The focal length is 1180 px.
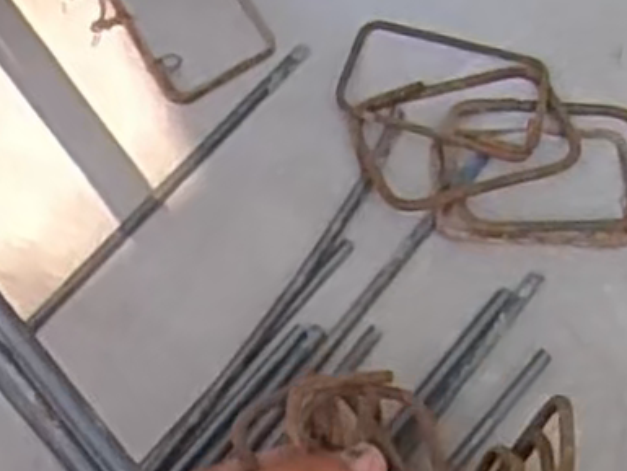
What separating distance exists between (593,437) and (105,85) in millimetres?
292

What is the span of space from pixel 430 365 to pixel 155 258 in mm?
141

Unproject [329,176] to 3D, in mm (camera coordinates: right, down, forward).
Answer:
(8, -29, 581)

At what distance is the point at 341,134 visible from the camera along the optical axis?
0.59m

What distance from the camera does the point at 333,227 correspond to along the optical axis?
0.57 m

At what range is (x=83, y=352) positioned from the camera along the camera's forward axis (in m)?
0.55

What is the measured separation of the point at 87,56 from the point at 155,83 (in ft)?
0.13

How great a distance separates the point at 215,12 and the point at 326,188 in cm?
11.0

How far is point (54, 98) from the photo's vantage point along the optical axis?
59.5 centimetres

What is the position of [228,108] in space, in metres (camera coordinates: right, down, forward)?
(-0.043, -0.064, 0.590)

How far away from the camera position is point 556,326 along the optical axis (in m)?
0.56

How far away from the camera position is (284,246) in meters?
0.57

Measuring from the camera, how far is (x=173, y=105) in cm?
59.0

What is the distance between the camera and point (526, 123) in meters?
0.57

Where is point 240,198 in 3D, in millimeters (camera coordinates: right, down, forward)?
(-36, -19, 581)

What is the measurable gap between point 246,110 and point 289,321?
0.11 m

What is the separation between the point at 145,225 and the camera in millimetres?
576

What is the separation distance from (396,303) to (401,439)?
0.07 meters
